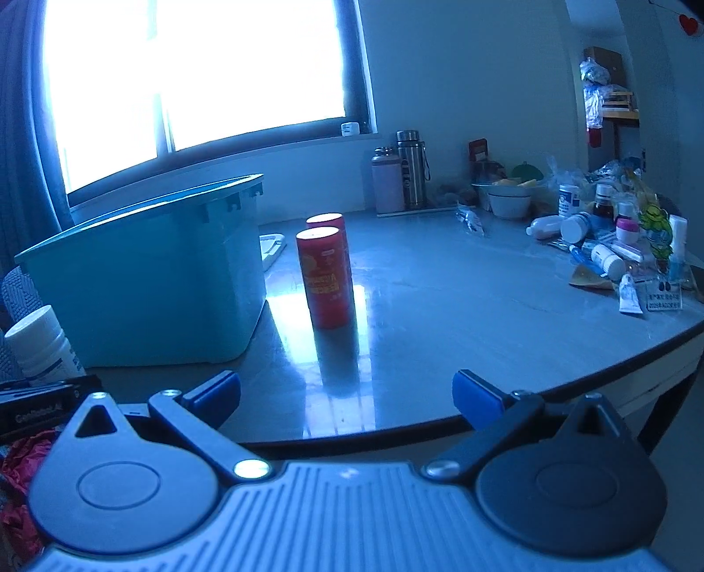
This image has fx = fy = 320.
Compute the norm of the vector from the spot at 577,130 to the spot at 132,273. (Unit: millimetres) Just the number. 1424
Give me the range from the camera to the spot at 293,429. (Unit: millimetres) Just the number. 240
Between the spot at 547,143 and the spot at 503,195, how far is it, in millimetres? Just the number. 510
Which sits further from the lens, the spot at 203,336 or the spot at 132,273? spot at 203,336
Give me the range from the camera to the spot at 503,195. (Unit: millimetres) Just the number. 714
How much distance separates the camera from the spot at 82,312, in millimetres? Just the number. 281
